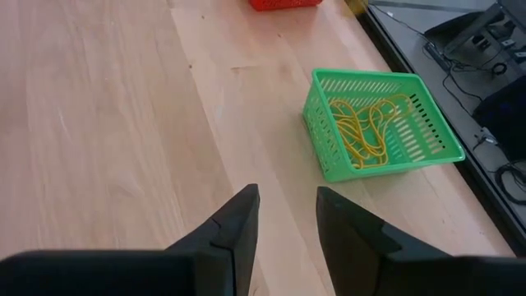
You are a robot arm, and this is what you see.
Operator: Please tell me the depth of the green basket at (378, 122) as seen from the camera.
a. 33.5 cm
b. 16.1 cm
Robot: a.
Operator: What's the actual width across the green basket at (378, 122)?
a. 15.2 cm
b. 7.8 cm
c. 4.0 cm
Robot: a.
